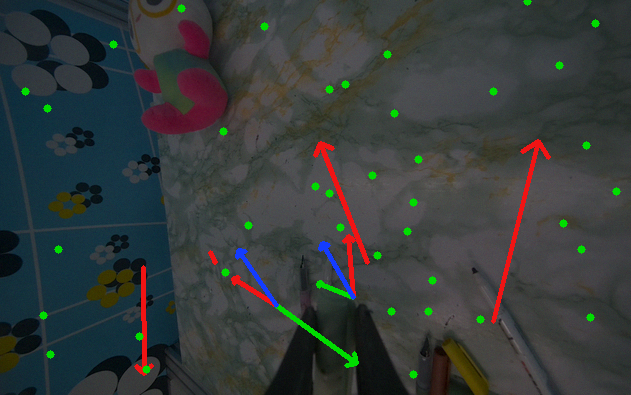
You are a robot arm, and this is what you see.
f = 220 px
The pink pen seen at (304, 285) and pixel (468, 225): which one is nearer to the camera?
Pixel (468, 225).

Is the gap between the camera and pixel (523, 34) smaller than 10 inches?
Yes.

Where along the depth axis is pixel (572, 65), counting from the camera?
About 5.3 inches.

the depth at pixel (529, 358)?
About 6.1 inches.

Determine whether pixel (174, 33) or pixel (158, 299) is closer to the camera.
Pixel (174, 33).

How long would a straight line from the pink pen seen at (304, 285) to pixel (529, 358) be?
About 8.1 inches.

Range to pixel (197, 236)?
About 16.2 inches.

